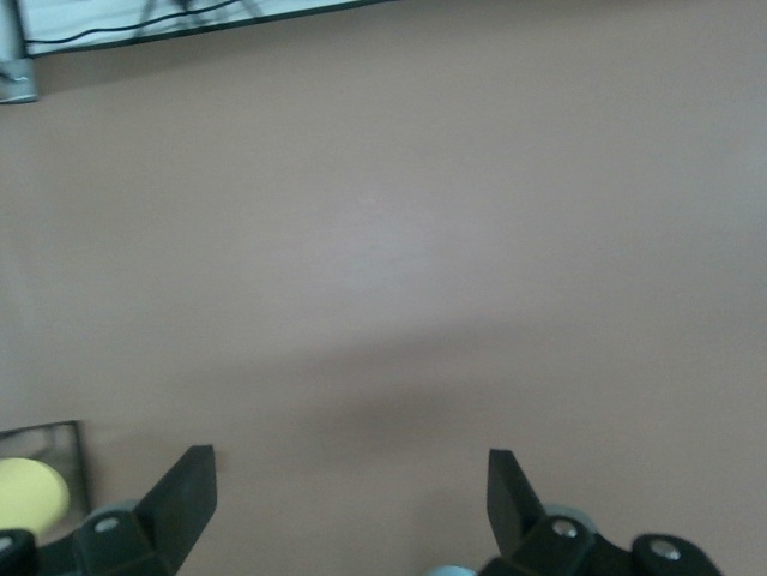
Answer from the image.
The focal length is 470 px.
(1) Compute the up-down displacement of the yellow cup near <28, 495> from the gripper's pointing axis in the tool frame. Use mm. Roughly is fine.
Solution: 146 mm down
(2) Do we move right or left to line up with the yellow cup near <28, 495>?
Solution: Left
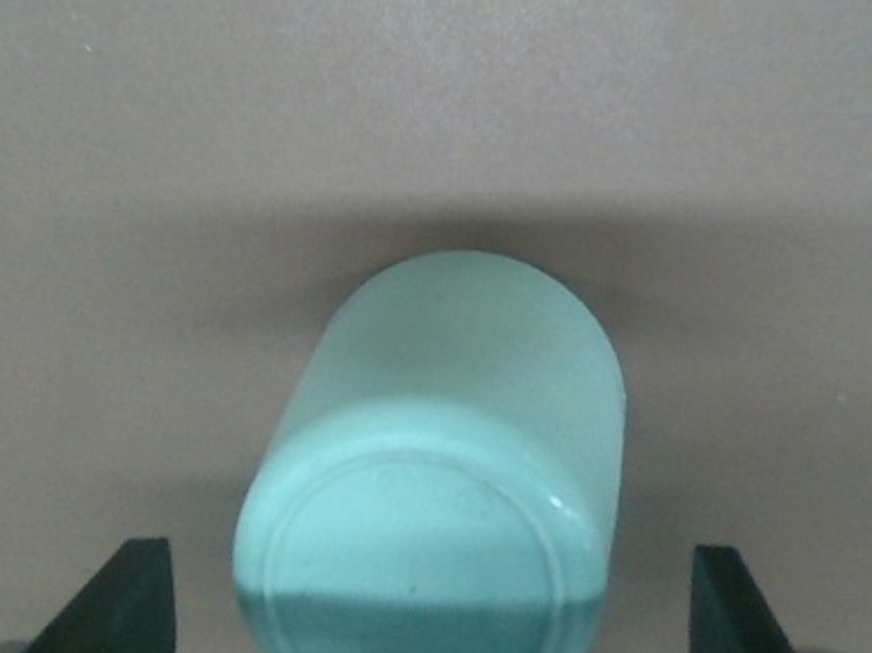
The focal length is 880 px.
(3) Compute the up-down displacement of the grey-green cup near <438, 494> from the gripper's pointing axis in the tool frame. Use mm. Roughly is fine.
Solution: 31 mm up
